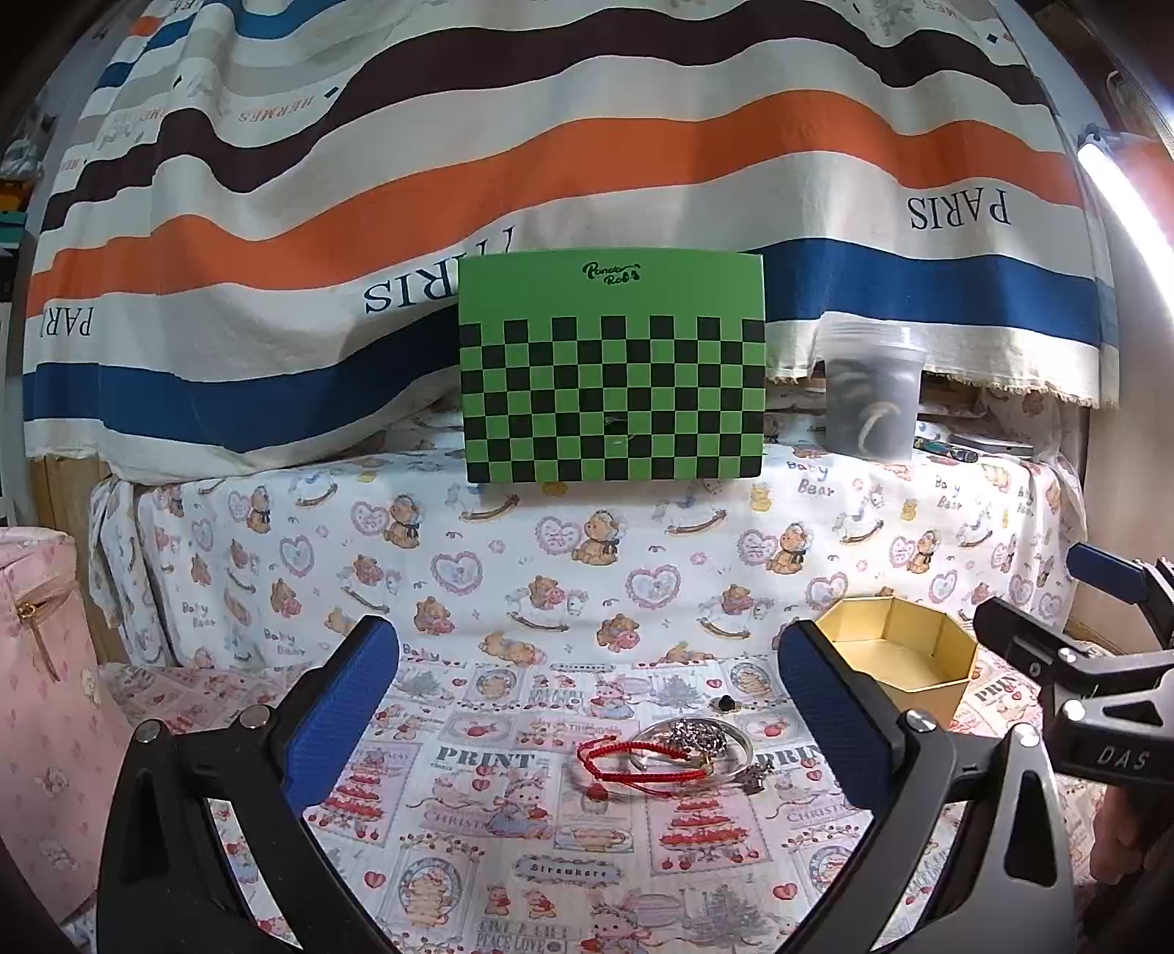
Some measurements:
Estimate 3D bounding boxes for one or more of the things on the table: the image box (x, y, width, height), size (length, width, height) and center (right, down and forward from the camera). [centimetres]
red braided bracelet: [576, 735, 135, 62]; [6.7, 3.9, 2.3]; [2.2, 14.3, 18.9] cm

